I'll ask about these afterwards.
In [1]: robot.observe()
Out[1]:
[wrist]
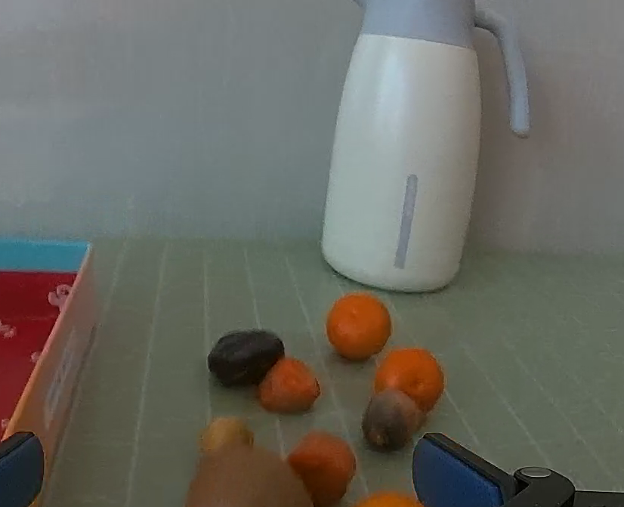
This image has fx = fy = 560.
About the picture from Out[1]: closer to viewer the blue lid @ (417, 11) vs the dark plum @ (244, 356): dark plum
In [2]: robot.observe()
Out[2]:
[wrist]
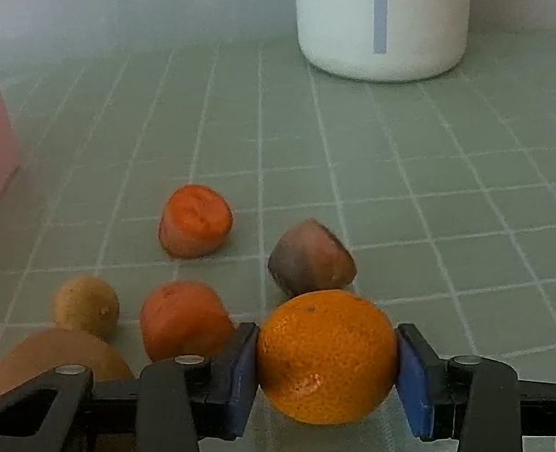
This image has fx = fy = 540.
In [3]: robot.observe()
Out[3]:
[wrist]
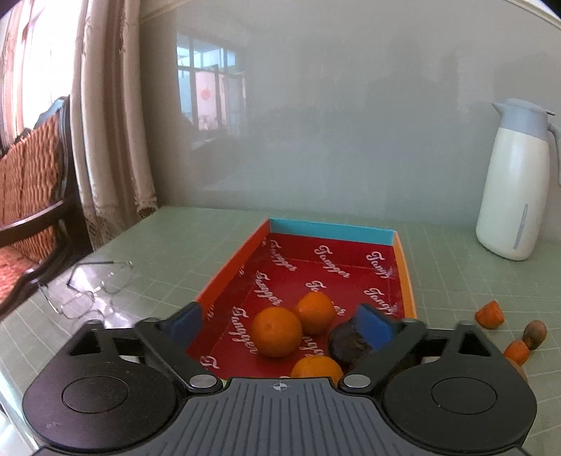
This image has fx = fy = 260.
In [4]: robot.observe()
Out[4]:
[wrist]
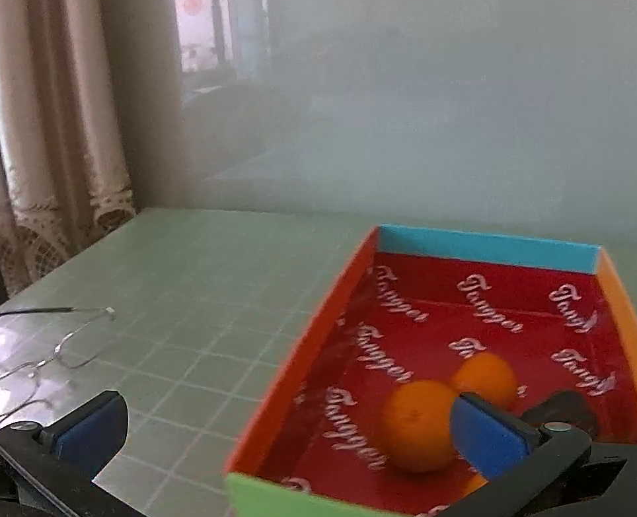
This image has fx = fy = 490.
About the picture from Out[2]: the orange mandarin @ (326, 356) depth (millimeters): 121
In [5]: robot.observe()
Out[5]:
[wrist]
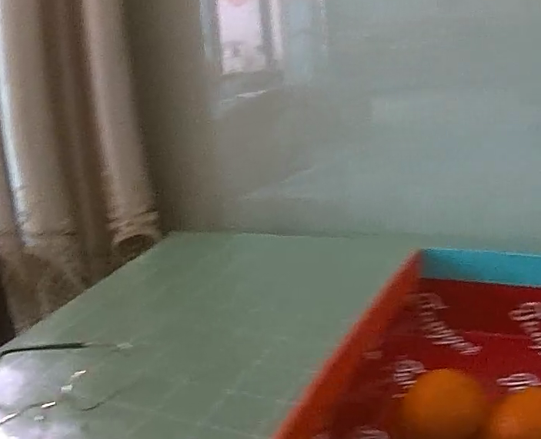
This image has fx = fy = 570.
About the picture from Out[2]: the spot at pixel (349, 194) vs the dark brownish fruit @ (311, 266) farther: spot at pixel (349, 194)
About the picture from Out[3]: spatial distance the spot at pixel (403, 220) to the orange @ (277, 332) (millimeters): 400
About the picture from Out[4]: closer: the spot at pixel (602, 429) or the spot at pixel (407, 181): spot at pixel (602, 429)
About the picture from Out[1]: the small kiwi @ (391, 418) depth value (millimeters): 275
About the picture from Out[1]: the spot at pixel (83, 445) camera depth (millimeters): 256
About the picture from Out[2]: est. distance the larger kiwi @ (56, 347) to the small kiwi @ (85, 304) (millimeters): 42
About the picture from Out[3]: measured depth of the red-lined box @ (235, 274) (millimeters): 265
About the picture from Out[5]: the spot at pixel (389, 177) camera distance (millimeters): 577
